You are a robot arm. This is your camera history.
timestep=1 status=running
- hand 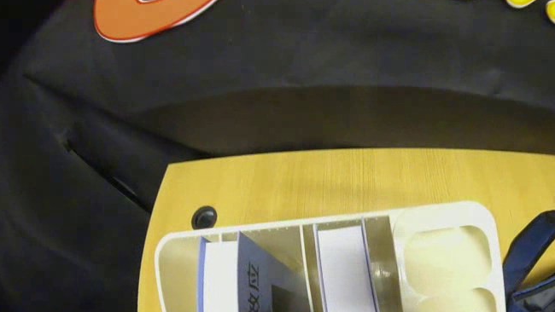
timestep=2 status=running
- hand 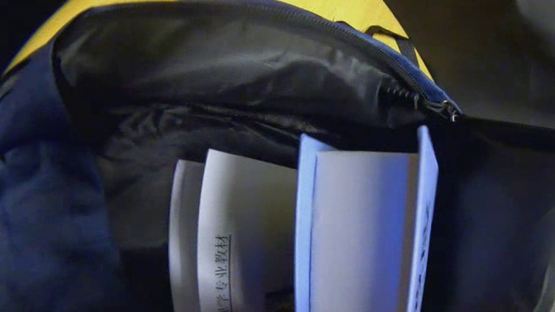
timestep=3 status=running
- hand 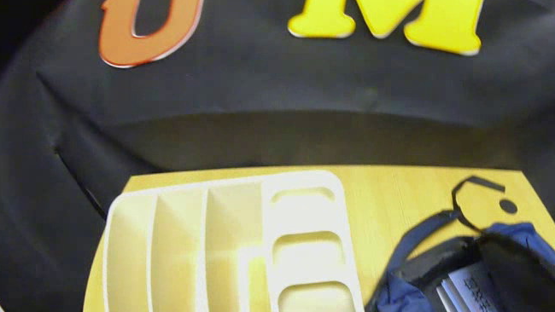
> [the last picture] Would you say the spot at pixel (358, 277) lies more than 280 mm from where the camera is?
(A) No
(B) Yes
B
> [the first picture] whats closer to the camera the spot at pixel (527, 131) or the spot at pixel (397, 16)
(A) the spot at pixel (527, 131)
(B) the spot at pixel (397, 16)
B
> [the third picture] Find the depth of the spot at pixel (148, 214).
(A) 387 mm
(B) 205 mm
A
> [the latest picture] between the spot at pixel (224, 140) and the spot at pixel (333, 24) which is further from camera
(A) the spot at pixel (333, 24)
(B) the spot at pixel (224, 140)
B
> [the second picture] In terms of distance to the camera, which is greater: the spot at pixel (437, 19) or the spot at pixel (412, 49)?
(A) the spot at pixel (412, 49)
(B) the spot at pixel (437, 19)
A
